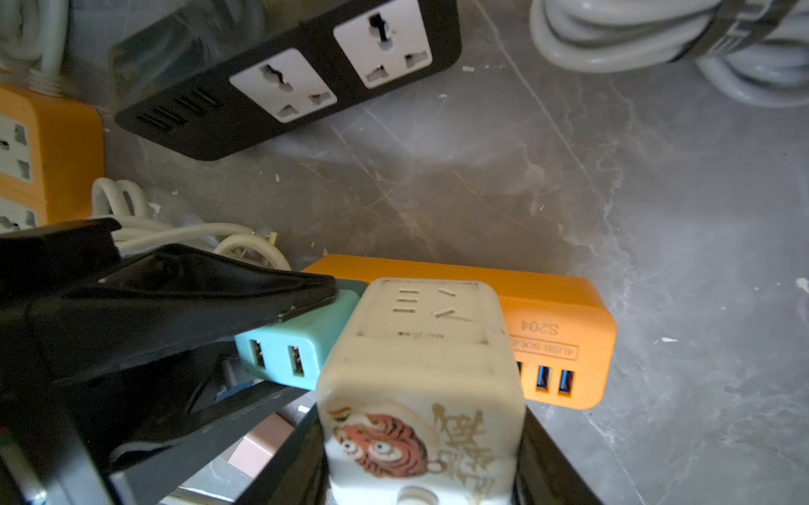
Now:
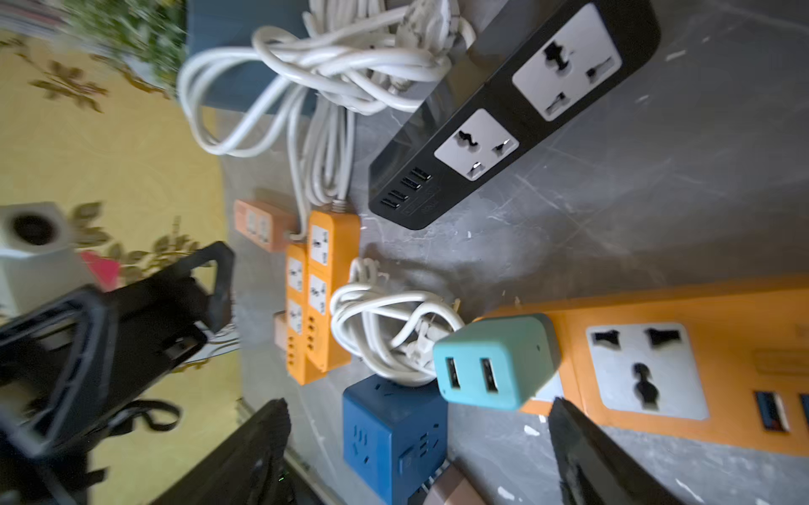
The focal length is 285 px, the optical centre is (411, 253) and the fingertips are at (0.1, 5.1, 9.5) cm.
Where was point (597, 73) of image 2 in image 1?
[413, 60]
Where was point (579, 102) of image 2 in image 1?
[396, 79]
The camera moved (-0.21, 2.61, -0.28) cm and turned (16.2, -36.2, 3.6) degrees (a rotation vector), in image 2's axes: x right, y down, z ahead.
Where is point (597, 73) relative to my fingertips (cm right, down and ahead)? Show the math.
Same point in image 1: (413, 60)
Lens distortion: small
Without the rotation = (413, 60) rotated by (-16.2, 36.2, -3.6) degrees = (595, 131)
Disparity in y = 131 - 73 = 58 px
Pixels from centre = 131 - 253 = -122 px
Depth = (focal length * move down - pixels from centre * move ahead) / disparity = (285 * 2.61 - (-122) * (-0.28)) / 58 = (743.85 - 34.16) / 58 = 709.69 / 58 = 12.2 cm
Right of the camera ~ 8.0 cm
Down from the camera ~ -7.2 cm
From the fingertips = (right, down, depth) - fingertips = (8.0, -7.2, 12.2) - (0.1, 5.1, 9.5) = (7.9, -12.3, 2.7) cm
Between the fingers? no
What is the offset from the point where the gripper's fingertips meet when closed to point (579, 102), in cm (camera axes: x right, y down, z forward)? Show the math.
Same point in image 1: (396, 79)
Lens distortion: small
Without the rotation = (396, 79) rotated by (-16.2, 36.2, -3.6) degrees = (577, 154)
Disparity in y = 154 - 102 = 52 px
Pixels from centre = 154 - 253 = -99 px
Depth = (focal length * move down - pixels from centre * move ahead) / disparity = (285 * 2.61 - (-99) * (-0.28)) / 52 = (743.85 - 27.72) / 52 = 716.13 / 52 = 13.8 cm
Right of the camera ~ 8.1 cm
Down from the camera ~ -6.9 cm
From the fingertips = (right, down, depth) - fingertips = (8.1, -6.9, 13.8) - (0.1, 5.1, 9.5) = (8.0, -12.0, 4.3) cm
Between the fingers? no
